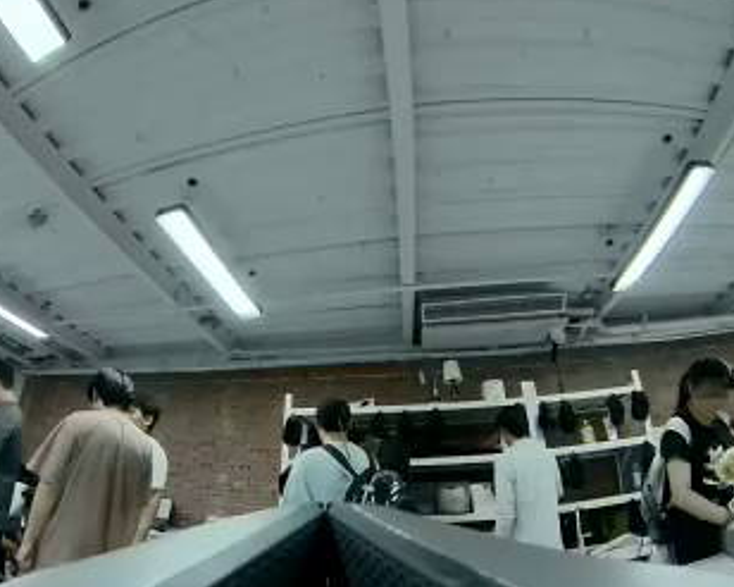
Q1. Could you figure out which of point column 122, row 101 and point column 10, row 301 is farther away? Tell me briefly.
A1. That would be point column 10, row 301.

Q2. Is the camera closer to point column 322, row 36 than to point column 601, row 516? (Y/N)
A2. Y

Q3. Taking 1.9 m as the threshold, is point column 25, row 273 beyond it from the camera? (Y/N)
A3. Y

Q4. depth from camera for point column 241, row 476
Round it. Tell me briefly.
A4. Depth: 3.2 m.

